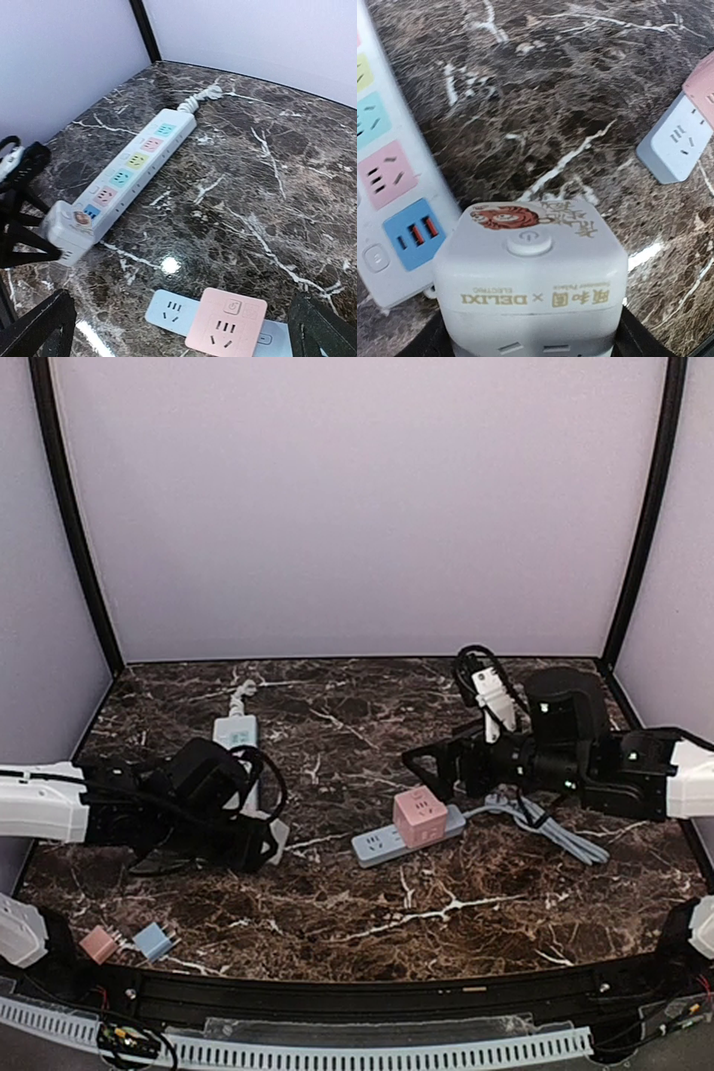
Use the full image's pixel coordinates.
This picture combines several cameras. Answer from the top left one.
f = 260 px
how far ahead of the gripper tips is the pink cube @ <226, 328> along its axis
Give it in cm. 5.4 cm
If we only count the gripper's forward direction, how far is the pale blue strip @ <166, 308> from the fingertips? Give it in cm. 11.6 cm
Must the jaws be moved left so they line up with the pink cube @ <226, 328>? no
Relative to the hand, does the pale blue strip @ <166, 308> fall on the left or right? left
